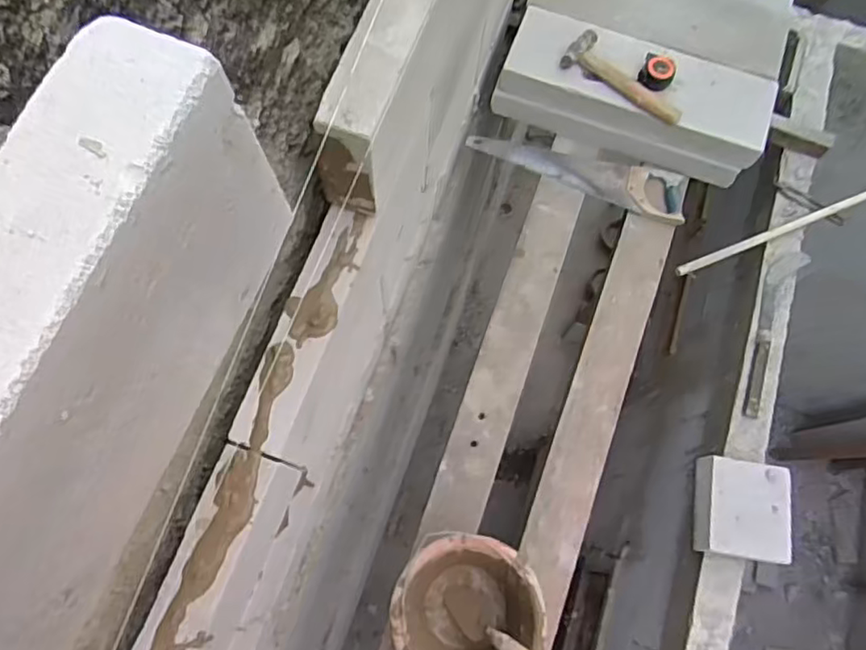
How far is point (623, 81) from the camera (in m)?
1.403
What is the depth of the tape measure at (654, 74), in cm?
141.4
